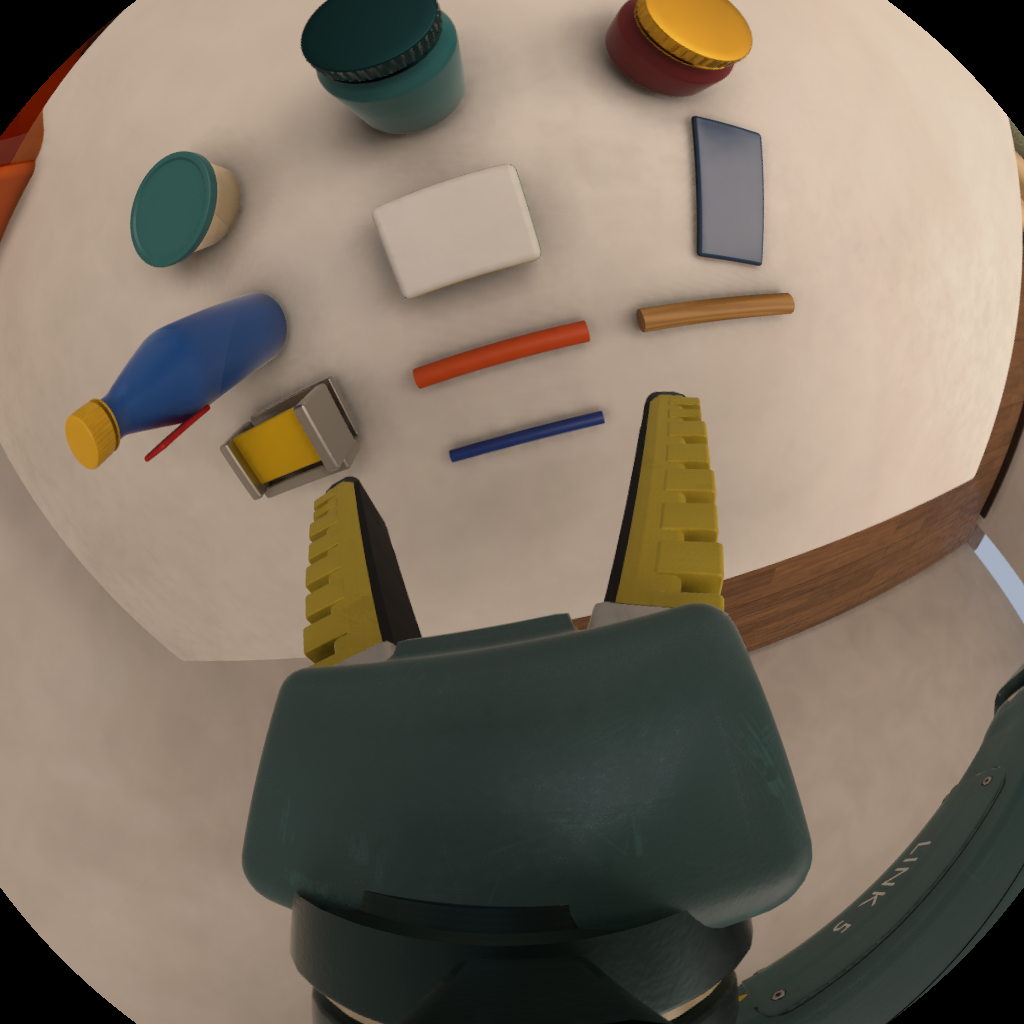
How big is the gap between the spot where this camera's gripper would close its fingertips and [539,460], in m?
0.22

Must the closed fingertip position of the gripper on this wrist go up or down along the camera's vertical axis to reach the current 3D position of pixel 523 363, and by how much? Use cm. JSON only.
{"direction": "up", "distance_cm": 10.4}

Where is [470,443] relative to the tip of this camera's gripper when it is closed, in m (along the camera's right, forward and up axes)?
(-0.034, 0.202, 0.045)

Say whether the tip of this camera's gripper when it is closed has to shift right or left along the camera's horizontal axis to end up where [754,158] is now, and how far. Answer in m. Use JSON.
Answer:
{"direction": "right", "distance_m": 0.196}

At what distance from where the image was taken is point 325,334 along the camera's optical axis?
0.27m

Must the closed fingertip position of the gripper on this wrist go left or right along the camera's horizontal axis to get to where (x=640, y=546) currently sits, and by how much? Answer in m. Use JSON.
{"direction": "right", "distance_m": 0.029}

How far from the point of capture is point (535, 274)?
0.819 feet

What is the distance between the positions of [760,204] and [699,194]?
0.06m

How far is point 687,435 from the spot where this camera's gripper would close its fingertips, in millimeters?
67

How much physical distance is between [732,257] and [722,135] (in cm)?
10.8

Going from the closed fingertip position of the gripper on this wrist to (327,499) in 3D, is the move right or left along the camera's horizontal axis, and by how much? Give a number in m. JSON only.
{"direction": "left", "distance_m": 0.064}

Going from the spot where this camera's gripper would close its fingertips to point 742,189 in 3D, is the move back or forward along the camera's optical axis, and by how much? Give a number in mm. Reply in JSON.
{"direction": "forward", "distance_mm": 46}

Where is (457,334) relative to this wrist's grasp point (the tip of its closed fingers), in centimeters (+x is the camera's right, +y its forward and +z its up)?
(-4.0, 13.9, 12.3)

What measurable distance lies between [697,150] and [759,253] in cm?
10.0

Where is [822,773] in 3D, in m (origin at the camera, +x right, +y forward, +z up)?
(1.925, 1.408, -1.621)

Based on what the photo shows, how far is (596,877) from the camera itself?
0.03m

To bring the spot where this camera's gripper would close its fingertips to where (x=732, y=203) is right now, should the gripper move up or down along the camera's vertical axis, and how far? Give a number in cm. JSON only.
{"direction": "up", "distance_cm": 22.5}

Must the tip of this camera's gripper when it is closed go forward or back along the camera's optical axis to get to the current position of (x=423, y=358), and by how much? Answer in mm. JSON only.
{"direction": "forward", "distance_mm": 149}

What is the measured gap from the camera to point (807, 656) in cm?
202.9

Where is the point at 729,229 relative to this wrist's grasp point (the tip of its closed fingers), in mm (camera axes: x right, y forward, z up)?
(176, 71, 207)
